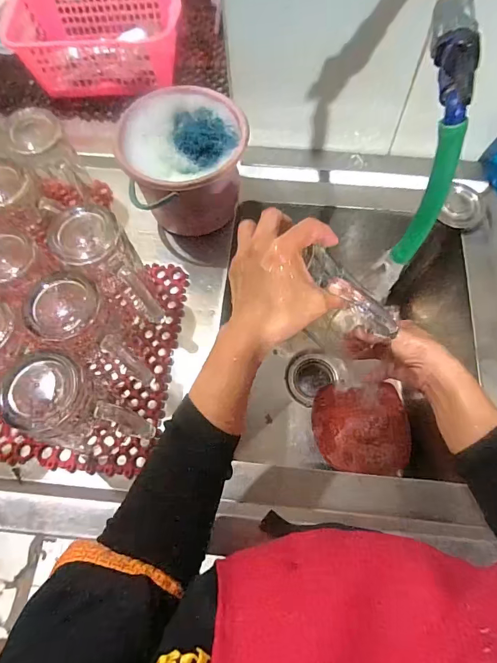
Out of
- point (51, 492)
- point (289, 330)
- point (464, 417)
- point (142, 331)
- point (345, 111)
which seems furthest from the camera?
point (345, 111)

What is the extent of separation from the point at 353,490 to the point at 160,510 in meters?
0.264

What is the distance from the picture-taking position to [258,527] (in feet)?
1.473

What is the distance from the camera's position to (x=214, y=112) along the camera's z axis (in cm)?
55.9

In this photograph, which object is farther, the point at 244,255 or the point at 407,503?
the point at 407,503

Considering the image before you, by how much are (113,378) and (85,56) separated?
0.564 metres

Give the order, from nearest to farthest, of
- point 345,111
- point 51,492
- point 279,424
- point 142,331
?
point 51,492 < point 142,331 < point 345,111 < point 279,424

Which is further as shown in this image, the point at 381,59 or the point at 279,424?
the point at 279,424

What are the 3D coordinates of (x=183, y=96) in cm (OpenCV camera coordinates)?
(-9.0, -32.4, 55.9)

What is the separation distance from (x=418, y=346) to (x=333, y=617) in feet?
0.992

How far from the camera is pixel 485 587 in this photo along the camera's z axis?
0.687 feet

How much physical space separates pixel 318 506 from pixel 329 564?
24.2 centimetres

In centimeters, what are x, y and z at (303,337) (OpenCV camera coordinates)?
(11.5, 1.3, 85.4)

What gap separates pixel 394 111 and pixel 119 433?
2.039ft

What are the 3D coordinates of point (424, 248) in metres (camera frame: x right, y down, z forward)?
(0.298, -0.140, 0.686)

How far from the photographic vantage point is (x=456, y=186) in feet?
2.061

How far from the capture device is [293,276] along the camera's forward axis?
328mm

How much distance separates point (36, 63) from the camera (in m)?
0.685

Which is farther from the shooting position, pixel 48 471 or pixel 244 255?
pixel 48 471

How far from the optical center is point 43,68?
695 mm

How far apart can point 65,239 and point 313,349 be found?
54.9cm

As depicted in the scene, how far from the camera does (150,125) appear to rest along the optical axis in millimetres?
544

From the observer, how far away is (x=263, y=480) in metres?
0.491
